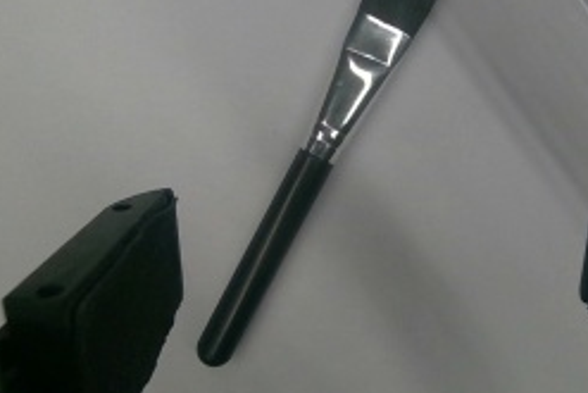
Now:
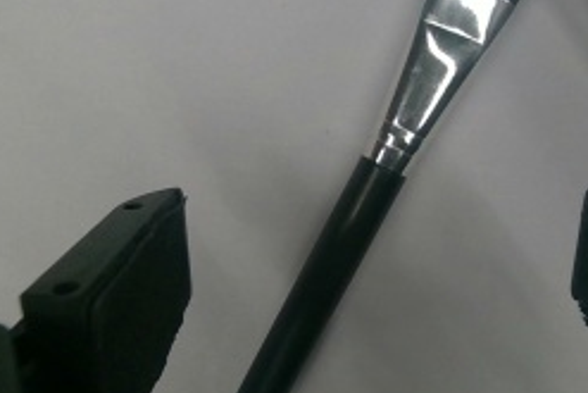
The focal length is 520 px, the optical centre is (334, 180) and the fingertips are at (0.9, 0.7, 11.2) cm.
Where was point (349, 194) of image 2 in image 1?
[290, 178]
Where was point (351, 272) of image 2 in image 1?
[288, 243]
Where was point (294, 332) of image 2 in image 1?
[245, 285]
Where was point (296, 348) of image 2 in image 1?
[247, 298]
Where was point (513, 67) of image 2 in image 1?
[414, 84]
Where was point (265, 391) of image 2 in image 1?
[223, 332]
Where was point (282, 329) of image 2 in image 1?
[234, 288]
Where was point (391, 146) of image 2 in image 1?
[320, 140]
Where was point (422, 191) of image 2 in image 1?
[347, 177]
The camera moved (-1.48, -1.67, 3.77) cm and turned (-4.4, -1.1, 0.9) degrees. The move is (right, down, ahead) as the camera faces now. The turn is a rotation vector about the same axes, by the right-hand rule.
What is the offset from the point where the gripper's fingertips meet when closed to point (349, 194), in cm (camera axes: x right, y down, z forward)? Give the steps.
Match in image 1: (290, 178)
Lens distortion: small
Without the rotation = (290, 178) rotated by (4.4, 1.1, -0.9) degrees = (300, 139)
Shift in y = 139 - 194 = -55 px
Pixels from centre = 139 - 180 = -41 px
Depth = (focal length × move down - pixels from centre × move ahead) / shift = (520 × (-1.67) - (-41) × 3.77) / (-55) = (-868.4 - (-154.57)) / (-55) = -713.83 / (-55) = 13.0 cm
Right of the camera = (x - centre x) × depth / focal length = (349 - 334) × 13.0 / 520 = 0.4 cm
Down from the camera = (y - centre y) × depth / focal length = (194 - 180) × 13.0 / 520 = 0.3 cm
Offset = (right, down, depth) - fingertips = (0.4, 0.3, 13.0) - (0.9, 0.7, 11.2) = (-0.5, -0.4, 1.8) cm
Would closing now pinch that exact spot? no
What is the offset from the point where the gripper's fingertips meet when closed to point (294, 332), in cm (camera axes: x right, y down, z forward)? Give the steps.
Match in image 1: (245, 285)
Lens distortion: small
Without the rotation = (245, 285) rotated by (4.4, 1.1, -0.9) degrees = (258, 245)
Shift in y = 245 - 332 = -87 px
Pixels from centre = 245 - 180 = 65 px
Depth = (focal length × move down - pixels from centre × move ahead) / shift = (520 × (-1.67) - 65 × 3.77) / (-87) = (-868.4 - 245.05) / (-87) = -1113.45 / (-87) = 12.8 cm
Right of the camera = (x - centre x) × depth / focal length = (294 - 334) × 12.8 / 520 = -1.0 cm
Down from the camera = (y - centre y) × depth / focal length = (332 - 180) × 12.8 / 520 = 3.7 cm
Offset = (right, down, depth) - fingertips = (-1.0, 3.7, 12.8) - (0.9, 0.7, 11.2) = (-1.9, 3.0, 1.6) cm
Would closing now pinch that exact spot? no
